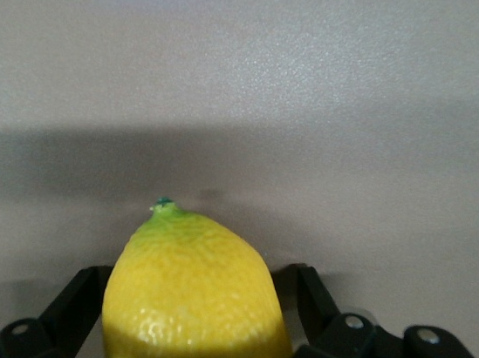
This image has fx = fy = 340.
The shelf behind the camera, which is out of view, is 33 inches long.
**Question:** distance from fingertips to the lemon located at (x=194, y=289)? [cm]
**Answer:** roughly 7.1 centimetres

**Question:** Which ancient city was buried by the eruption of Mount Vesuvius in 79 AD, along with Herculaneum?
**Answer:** The Roman city of Pompeii was buried by that eruption.

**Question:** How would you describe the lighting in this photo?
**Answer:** The lighting is fairly dim and uneven, with soft shadows and a brighter patch toward the top.

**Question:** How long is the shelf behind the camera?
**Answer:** The shelf is 33 inches long.

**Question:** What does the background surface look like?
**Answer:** A plain, smooth grey surface

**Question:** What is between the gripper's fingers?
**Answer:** A yellow lemon with a greenish tip is between the gripper's two black fingers.

